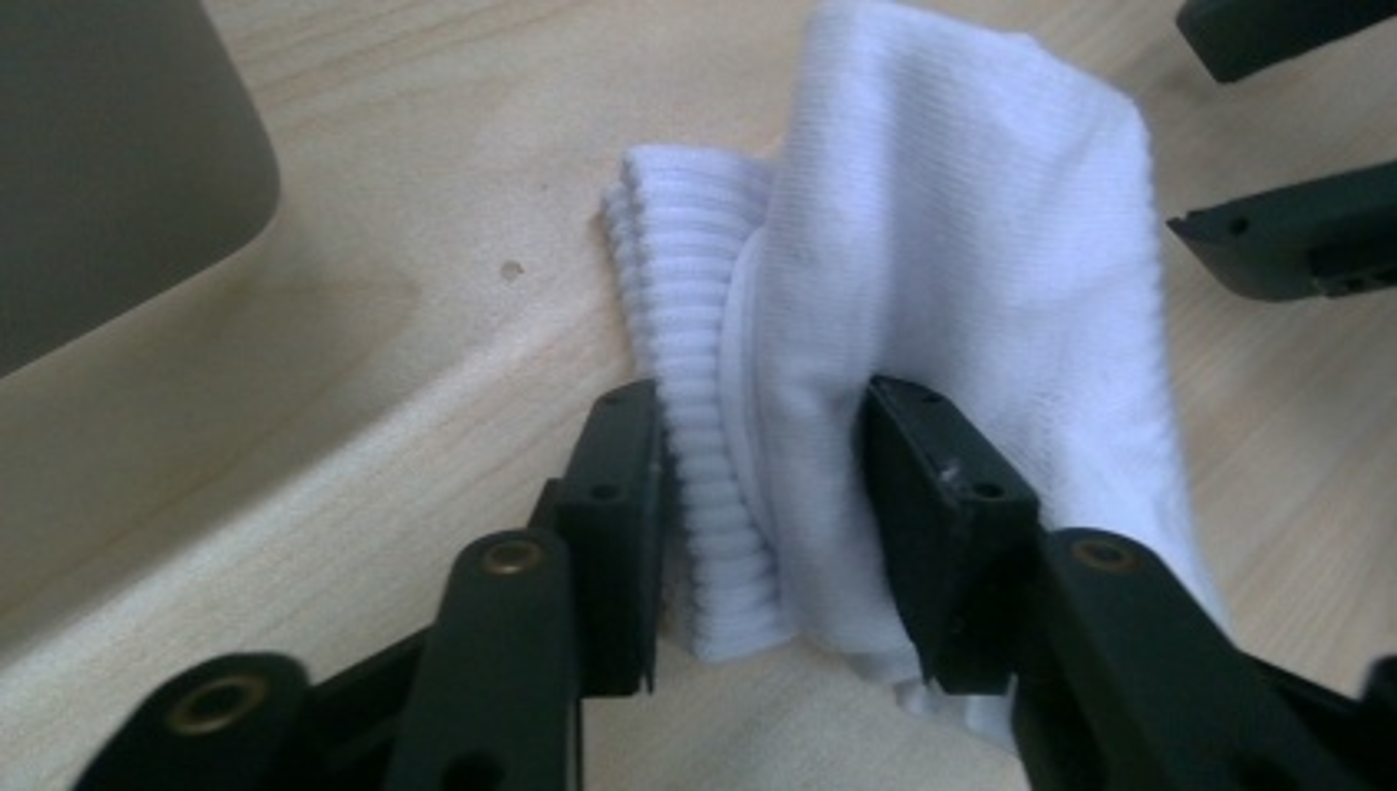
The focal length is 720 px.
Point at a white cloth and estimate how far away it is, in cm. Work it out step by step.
Position in the image: (934, 255)
Edges: (663, 397), (1161, 298)
Size in pixels = √((1161 - 663)² + (397 - 298)²) = 508 px
Real size ≈ 6.4 cm
Depth = focal length · real size / size in pixels = 720 · 6.4 / 508 = 9.1 cm
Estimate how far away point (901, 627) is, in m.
0.092
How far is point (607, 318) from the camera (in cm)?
11.4
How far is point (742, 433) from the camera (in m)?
0.095
